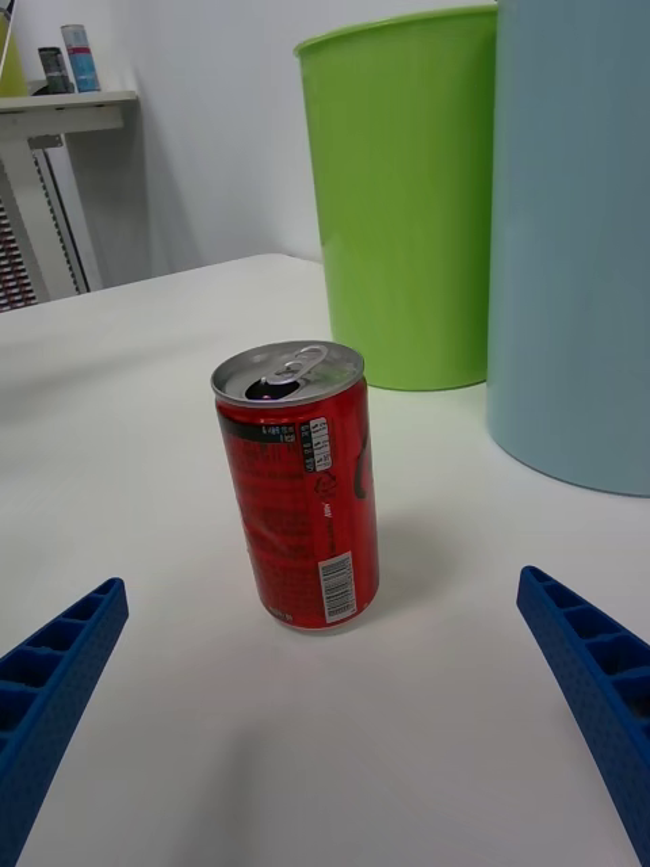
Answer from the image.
the can at 299,481 breadth: 49 millimetres
object length the can at 299,481: 110 millimetres
